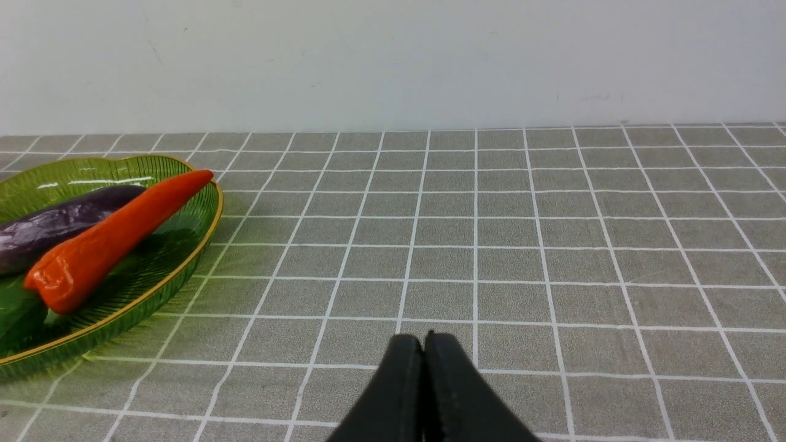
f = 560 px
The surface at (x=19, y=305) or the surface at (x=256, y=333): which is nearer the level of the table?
the surface at (x=256, y=333)

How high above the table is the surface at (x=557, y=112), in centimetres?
1.6 cm

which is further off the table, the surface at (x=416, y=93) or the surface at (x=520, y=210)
the surface at (x=416, y=93)

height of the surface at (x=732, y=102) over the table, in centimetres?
2.1 cm

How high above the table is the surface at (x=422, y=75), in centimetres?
5.9 cm

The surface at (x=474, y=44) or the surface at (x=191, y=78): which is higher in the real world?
the surface at (x=474, y=44)

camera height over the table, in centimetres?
25.8 cm

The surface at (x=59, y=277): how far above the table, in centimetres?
3.4 cm

